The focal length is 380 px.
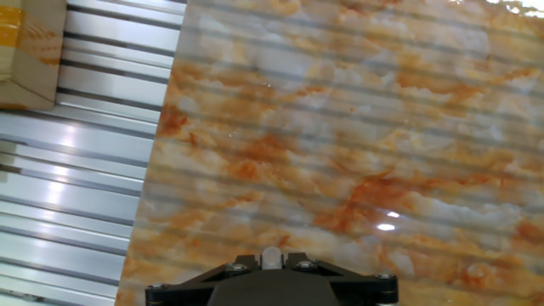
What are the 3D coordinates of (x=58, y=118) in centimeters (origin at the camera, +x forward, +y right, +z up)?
(53.8, -30.3, 5.6)

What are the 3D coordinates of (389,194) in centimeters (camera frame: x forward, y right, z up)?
(52.6, 15.6, -4.9)

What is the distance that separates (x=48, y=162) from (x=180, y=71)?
8.67 inches

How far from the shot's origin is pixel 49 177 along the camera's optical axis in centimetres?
53.0

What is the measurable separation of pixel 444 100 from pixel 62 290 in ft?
1.909

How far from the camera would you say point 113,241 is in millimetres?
520

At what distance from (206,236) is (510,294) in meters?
0.414

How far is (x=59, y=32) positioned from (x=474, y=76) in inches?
22.87

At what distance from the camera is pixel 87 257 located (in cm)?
51.8

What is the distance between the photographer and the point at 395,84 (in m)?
0.542

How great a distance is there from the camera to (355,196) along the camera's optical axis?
0.526 meters

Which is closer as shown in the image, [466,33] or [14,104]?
[14,104]

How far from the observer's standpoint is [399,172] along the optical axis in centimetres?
52.9

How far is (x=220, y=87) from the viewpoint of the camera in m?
0.541

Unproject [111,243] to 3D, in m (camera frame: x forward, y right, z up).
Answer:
(0.520, -0.221, -0.115)

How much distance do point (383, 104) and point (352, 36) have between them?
10.7 centimetres

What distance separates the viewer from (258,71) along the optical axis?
544mm

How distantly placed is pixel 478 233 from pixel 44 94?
23.78 inches

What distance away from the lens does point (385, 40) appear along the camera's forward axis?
0.548 meters
